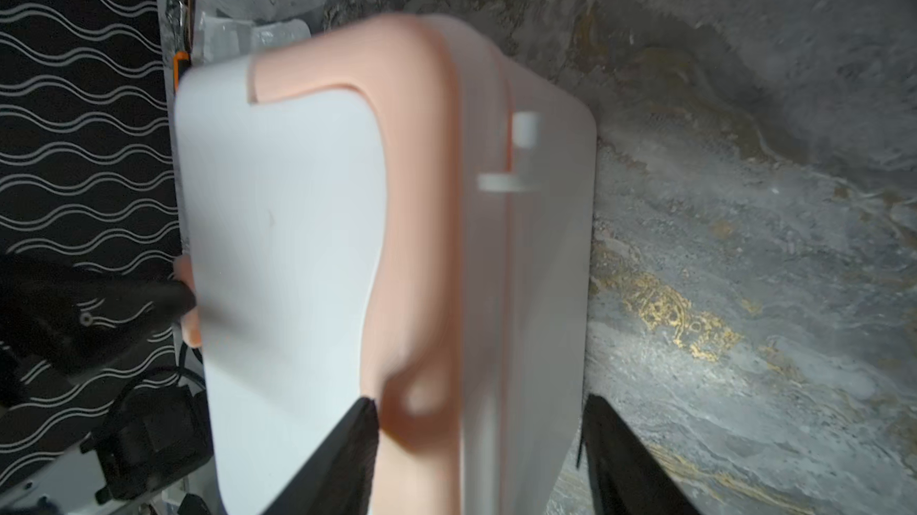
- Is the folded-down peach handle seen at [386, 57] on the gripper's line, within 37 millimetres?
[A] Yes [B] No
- B
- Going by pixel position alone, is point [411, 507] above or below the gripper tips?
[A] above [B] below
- B
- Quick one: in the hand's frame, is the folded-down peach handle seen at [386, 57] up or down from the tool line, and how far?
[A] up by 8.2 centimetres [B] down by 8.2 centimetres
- A
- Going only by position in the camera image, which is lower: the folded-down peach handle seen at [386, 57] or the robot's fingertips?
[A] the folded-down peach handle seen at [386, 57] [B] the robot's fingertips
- B
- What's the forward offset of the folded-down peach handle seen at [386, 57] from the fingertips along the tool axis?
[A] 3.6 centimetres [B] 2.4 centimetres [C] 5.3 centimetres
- A
